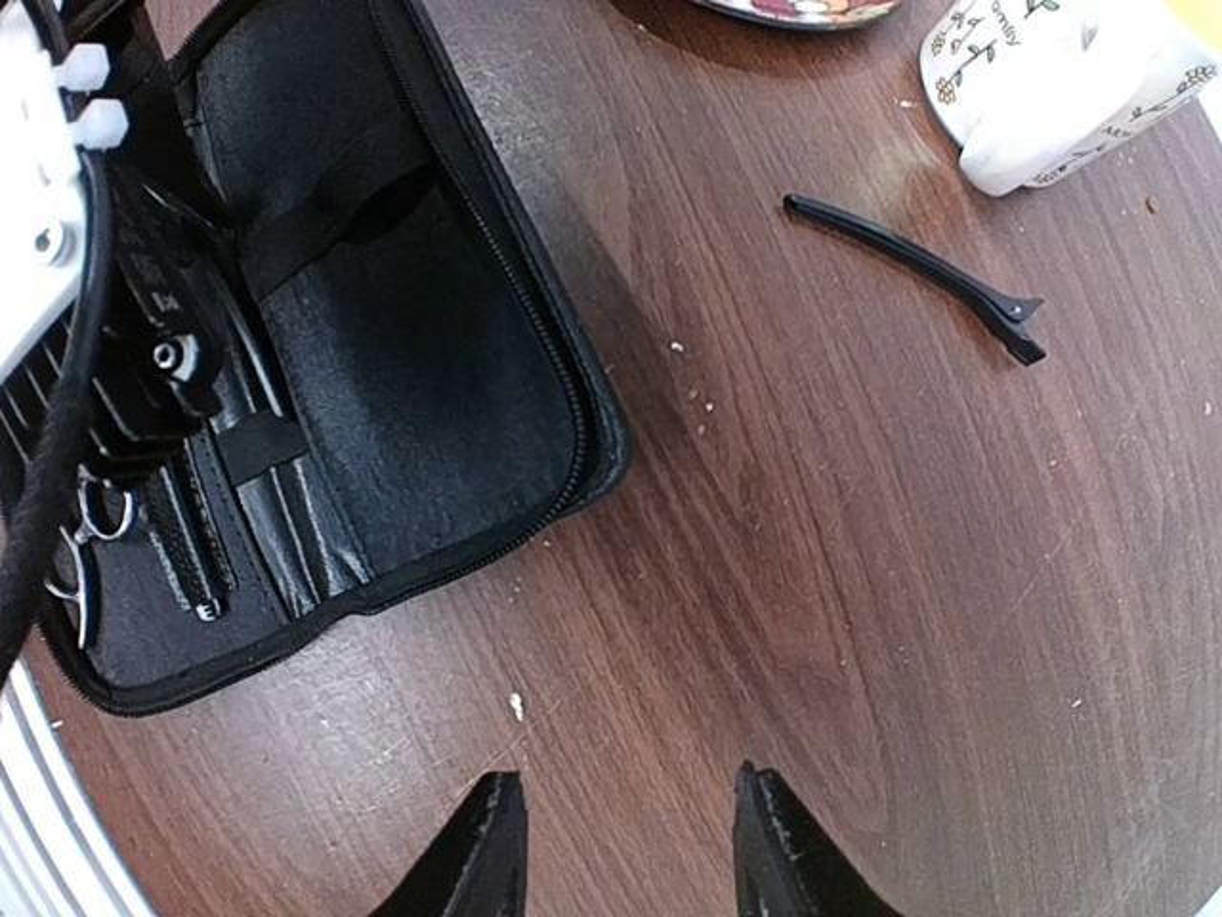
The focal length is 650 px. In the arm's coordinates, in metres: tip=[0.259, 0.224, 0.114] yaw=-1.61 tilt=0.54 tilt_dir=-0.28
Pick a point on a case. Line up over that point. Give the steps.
Case: at (417, 415)
Where the gripper would land: (582, 666)
Gap right in the image ≈ -0.047 m
Gap up in the image ≈ 0.074 m
Image right, in the arm's axes = (cos(yaw), sin(yaw)) = (cos(-1.61), sin(-1.61)) = (-0.039, -0.999)
Image up, in the arm's axes = (-sin(yaw), cos(yaw)) = (0.999, -0.039)
Move = gap right * image right + gap up * image up = -0.047 * (-0.039, -0.999) + 0.074 * (0.999, -0.039) = (0.076, 0.044) m
Target = tip + move = (0.259, 0.224) + (0.076, 0.044) = (0.335, 0.268) m
Length of the move = sqrt(0.076^2 + 0.044^2) = 0.088 m
Lined up before moving (within 0.02 m)? 0.088 >= 0.02, so no
